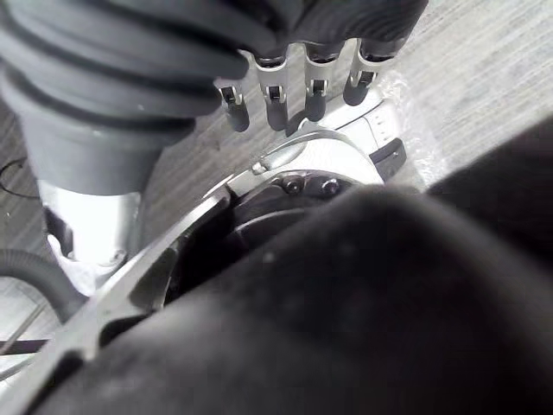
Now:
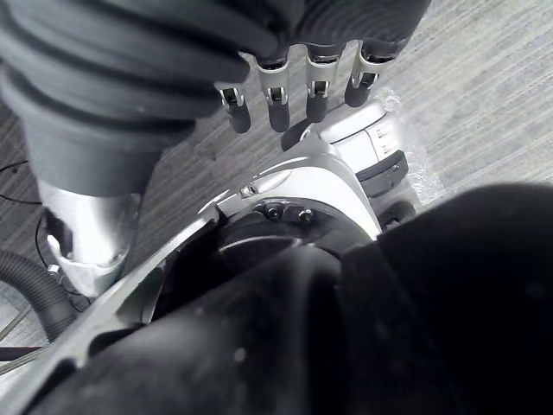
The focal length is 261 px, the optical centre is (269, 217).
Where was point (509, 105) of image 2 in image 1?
[520, 86]
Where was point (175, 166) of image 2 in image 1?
[179, 157]
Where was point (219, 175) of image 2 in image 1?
[223, 165]
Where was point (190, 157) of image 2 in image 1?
[194, 148]
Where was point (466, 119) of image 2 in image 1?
[476, 103]
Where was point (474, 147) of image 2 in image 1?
[484, 131]
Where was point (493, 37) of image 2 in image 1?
[505, 16]
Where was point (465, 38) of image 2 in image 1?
[476, 17]
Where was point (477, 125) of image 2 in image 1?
[487, 109]
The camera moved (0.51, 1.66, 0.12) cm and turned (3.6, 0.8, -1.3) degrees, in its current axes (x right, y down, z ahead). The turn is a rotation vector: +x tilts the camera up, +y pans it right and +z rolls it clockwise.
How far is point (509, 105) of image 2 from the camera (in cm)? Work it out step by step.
Same point in image 1: (520, 86)
Lens distortion: small
Corrected for the turn = (520, 86) rotated by (-3.6, -0.8, 1.3) degrees = (509, 113)
Shift in y = 113 - 105 = 8 px, too small to triangulate
Estimated depth ≈ 56.9 cm
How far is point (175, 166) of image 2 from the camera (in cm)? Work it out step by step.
Same point in image 1: (179, 157)
Lens distortion: small
Corrected for the turn = (179, 157) rotated by (-3.6, -0.8, 1.3) degrees = (177, 172)
Shift in y = 172 - 166 = 6 px, too small to triangulate
Estimated depth ≈ 72.0 cm
